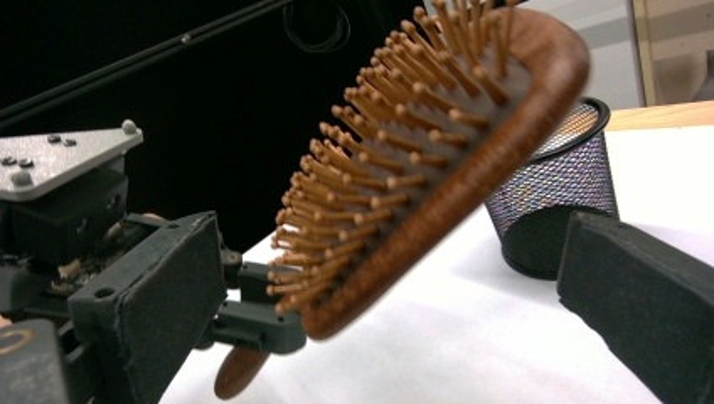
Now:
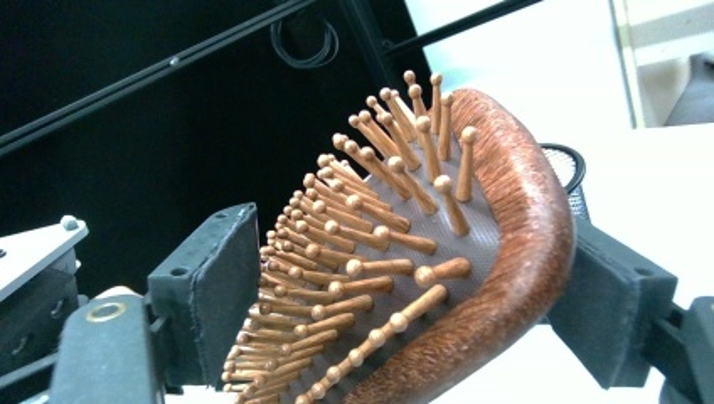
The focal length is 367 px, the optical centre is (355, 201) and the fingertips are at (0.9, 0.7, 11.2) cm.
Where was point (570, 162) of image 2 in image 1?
[591, 112]
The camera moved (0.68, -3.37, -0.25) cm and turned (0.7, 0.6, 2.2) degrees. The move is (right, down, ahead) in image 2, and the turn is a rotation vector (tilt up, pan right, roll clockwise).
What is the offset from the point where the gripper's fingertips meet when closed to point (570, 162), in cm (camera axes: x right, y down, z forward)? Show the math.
In image 1: (591, 112)
Lens distortion: small
With the camera's turn undone = (591, 112) rotated by (-0.7, -0.6, -2.2) degrees = (581, 108)
Shift in y = 108 − 162 = -54 px
Pixels from centre = 108 − 201 = -93 px
Depth = (focal length × move down − pixels from centre × move ahead) ÷ shift = (367 × (-3.37) − (-93) × (-0.25)) ÷ (-54) = (-1236.79 − 23.25) ÷ (-54) = -1260.04 ÷ (-54) = 23.3 cm
Right of the camera = (x − centre x) × depth ÷ focal length = (570 − 355) × 23.3 ÷ 367 = 13.6 cm
Down from the camera = (y − centre y) × depth ÷ focal length = (162 − 201) × 23.3 ÷ 367 = -2.5 cm
From the fingertips = (right, down, depth) − fingertips = (13.6, -2.5, 23.3) − (0.9, 0.7, 11.2) = (12.7, -3.2, 12.1) cm
Between the fingers? no
